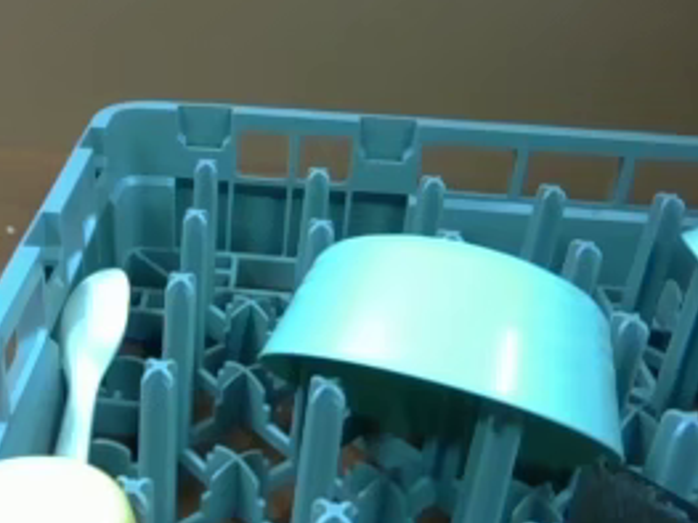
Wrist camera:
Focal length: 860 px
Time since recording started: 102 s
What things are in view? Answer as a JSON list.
["dish rack", "bowl", "spoon"]
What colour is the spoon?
White
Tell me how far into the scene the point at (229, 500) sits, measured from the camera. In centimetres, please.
approximately 32.0 centimetres
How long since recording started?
102 s
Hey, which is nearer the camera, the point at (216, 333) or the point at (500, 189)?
the point at (216, 333)
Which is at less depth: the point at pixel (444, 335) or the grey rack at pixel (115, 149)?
the point at pixel (444, 335)
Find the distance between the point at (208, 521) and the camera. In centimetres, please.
approximately 31.6 centimetres
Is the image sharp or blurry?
Slightly blurry
